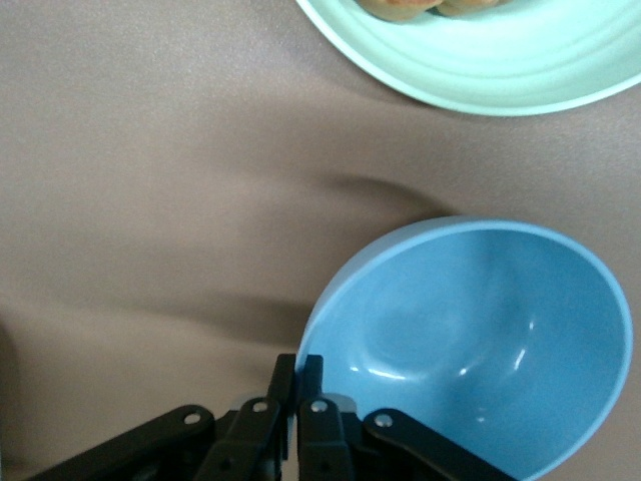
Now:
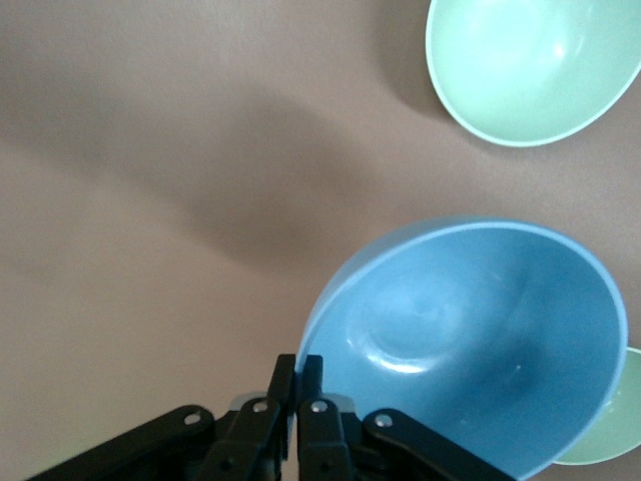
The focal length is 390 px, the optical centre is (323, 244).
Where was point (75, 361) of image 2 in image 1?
out of view
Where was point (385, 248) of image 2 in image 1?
moved
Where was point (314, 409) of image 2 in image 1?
on the gripper
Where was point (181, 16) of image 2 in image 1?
[627, 185]
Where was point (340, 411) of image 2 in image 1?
on the gripper
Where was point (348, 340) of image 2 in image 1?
moved
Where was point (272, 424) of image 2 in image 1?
on the gripper
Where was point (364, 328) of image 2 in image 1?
moved
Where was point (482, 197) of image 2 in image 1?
out of view
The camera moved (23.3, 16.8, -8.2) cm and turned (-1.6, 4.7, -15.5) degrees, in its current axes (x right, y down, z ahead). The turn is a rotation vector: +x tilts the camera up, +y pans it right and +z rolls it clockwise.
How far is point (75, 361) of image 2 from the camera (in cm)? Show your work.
Match in image 1: out of view, so can't triangulate
Estimated depth ≈ 38.9 cm
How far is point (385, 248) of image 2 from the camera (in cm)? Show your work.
Match in image 1: it moved, so can't triangulate
Estimated depth ≈ 13.6 cm
